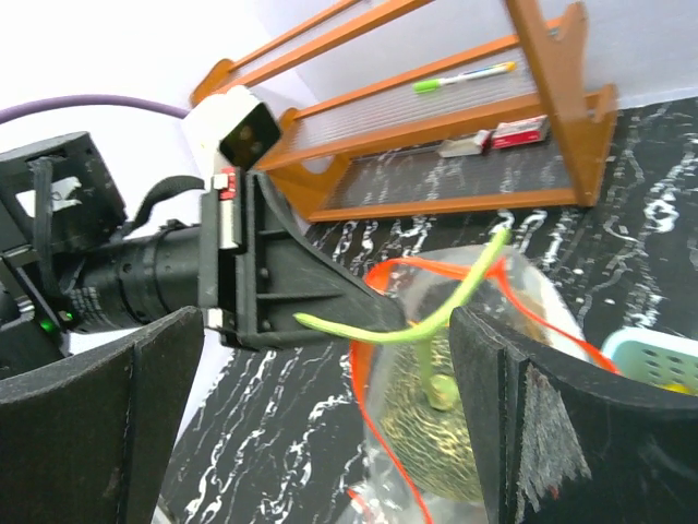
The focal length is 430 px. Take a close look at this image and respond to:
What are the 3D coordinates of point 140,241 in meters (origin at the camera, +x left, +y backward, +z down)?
(0.125, -0.255, -0.014)

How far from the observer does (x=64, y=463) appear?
73mm

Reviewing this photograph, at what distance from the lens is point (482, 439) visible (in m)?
0.118

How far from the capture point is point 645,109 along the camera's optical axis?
528 mm

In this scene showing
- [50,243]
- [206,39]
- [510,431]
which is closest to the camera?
[510,431]

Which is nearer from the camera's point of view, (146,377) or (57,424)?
(57,424)

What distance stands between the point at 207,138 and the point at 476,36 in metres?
0.493

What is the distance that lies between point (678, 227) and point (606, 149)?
14.8 cm

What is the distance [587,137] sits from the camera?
0.465 metres

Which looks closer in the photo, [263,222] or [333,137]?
[263,222]

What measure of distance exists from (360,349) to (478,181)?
46.4 cm

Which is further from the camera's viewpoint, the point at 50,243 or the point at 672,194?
the point at 672,194

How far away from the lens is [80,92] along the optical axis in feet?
1.903

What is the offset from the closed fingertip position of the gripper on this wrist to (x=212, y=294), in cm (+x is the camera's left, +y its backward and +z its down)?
(6.3, -7.1, -0.2)

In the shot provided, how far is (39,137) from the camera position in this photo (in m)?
0.554

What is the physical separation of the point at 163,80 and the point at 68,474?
2.300 ft

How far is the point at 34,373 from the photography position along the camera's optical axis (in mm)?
86

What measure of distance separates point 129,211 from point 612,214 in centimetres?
64.2

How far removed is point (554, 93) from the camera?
390 millimetres

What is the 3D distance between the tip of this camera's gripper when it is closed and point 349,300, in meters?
0.086

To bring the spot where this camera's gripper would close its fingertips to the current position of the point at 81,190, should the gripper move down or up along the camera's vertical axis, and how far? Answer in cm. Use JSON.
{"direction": "up", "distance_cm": 5.7}

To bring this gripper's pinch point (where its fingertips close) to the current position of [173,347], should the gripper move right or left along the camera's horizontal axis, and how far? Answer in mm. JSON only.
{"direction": "left", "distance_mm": 42}

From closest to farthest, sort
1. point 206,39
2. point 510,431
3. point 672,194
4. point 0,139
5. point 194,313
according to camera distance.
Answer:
point 510,431
point 194,313
point 672,194
point 0,139
point 206,39

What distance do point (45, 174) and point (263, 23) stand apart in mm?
658

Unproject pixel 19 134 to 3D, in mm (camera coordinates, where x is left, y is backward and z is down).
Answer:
(420, -539, -167)

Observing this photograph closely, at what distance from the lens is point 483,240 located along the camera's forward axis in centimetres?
55.5

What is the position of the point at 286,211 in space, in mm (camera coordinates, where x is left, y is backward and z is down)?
(38, -259, -33)
